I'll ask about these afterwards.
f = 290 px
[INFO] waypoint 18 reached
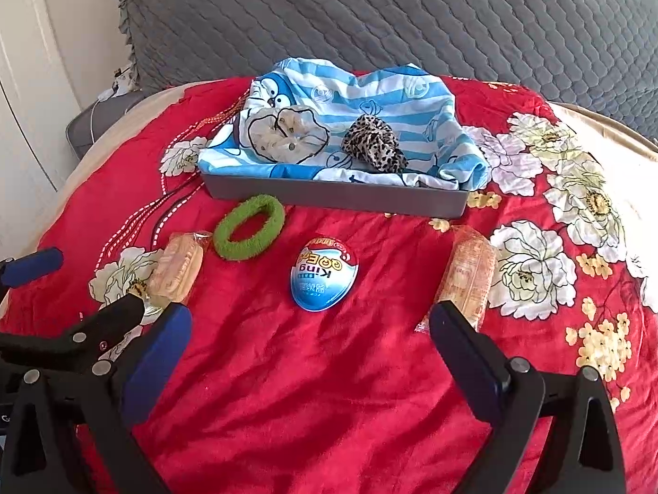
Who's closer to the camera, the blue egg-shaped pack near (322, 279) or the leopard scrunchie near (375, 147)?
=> the blue egg-shaped pack
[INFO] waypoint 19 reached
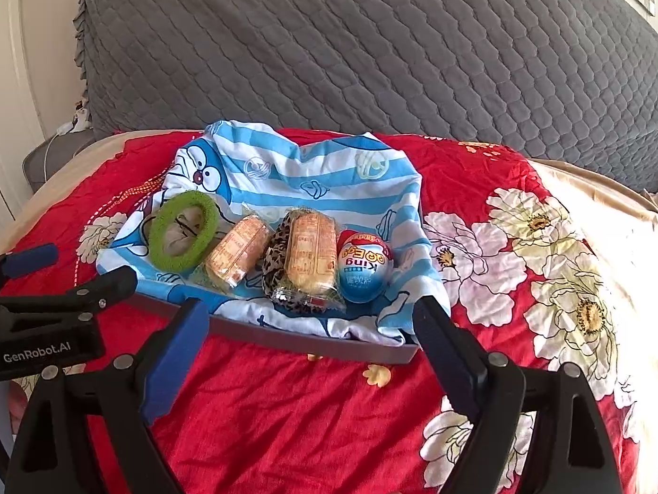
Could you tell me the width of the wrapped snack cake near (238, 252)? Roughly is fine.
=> 4 centimeters
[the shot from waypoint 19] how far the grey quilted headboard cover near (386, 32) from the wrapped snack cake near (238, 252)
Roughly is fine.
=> 49 centimeters
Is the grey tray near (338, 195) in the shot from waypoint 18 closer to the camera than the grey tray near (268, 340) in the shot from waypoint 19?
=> no
